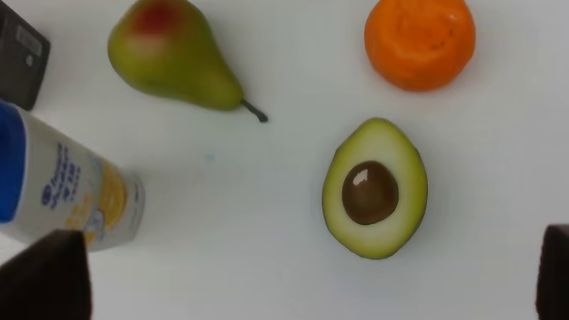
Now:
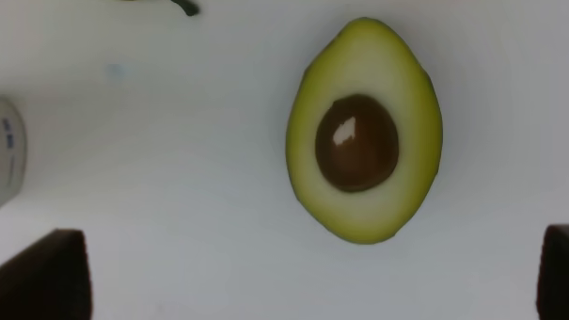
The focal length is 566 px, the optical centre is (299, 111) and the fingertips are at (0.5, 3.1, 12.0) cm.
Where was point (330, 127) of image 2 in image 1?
[351, 177]
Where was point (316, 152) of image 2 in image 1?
[342, 199]
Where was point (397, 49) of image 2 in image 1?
[396, 134]
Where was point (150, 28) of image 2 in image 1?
[236, 130]
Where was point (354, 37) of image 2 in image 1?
[368, 127]
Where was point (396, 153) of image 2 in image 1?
[396, 198]
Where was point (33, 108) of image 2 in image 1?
[152, 182]
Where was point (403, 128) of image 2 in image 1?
[401, 182]
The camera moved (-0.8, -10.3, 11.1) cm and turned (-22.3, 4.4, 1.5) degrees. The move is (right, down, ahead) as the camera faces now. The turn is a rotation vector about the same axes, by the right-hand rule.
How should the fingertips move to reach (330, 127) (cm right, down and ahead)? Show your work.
In image 1: (351, 177)
Lens distortion: small
With the camera's turn undone = (351, 177) rotated by (22.3, -4.4, -1.5) degrees = (307, -48)
Shift in y = -48 − 127 = -175 px
Pixels from centre = -48 − 111 = -159 px
Depth = (focal length × move down − pixels from centre × move ahead) / shift = (566 × (-10.3) − (-159) × 11.1) / (-175) = (-5829.8 − (-1764.9)) / (-175) = -4064.9 / (-175) = 23.2 cm
Right of the camera = (x − centre x) × depth / focal length = (330 − 299) × 23.2 / 566 = 1.3 cm
Down from the camera = (y − centre y) × depth / focal length = (127 − 111) × 23.2 / 566 = 0.7 cm
From the fingertips = (right, down, depth) − fingertips = (1.3, 0.7, 23.2) − (0.5, 3.1, 12.0) = (0.8, -2.4, 11.2) cm
Between the fingers? no
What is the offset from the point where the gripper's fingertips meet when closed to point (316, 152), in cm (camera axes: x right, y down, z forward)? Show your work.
In image 1: (342, 199)
Lens distortion: small
With the camera's turn undone = (342, 199) rotated by (22.3, -4.4, -1.5) degrees = (298, -25)
Shift in y = -25 − 152 = -177 px
Pixels from centre = -25 − 111 = -136 px
Depth = (focal length × move down − pixels from centre × move ahead) / shift = (566 × (-10.3) − (-136) × 11.1) / (-177) = (-5829.8 − (-1509.6)) / (-177) = -4320.2 / (-177) = 24.4 cm
Right of the camera = (x − centre x) × depth / focal length = (316 − 299) × 24.4 / 566 = 0.7 cm
Down from the camera = (y − centre y) × depth / focal length = (152 − 111) × 24.4 / 566 = 1.8 cm
From the fingertips = (right, down, depth) − fingertips = (0.7, 1.8, 24.4) − (0.5, 3.1, 12.0) = (0.2, -1.3, 12.4) cm
Between the fingers? no
